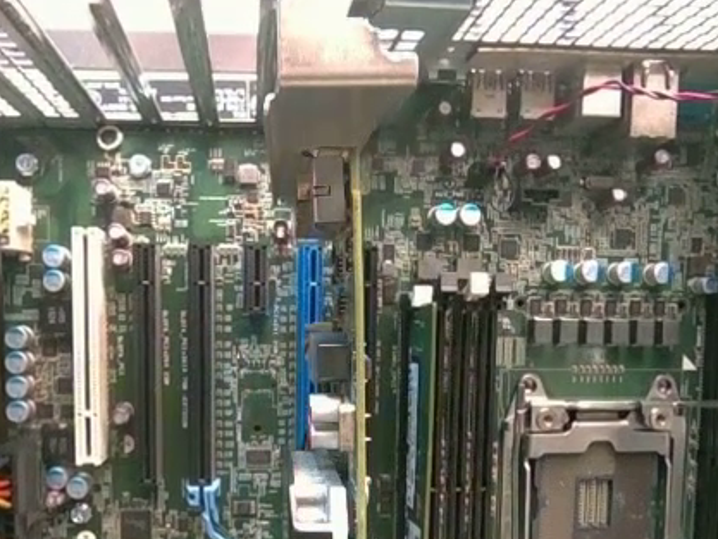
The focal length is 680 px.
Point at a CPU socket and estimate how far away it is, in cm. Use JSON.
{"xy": [591, 467], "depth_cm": 27.0}
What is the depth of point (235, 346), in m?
0.260
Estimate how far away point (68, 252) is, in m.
0.251
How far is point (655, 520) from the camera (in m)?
0.274
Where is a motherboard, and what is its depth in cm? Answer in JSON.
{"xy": [553, 279], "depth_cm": 26.0}
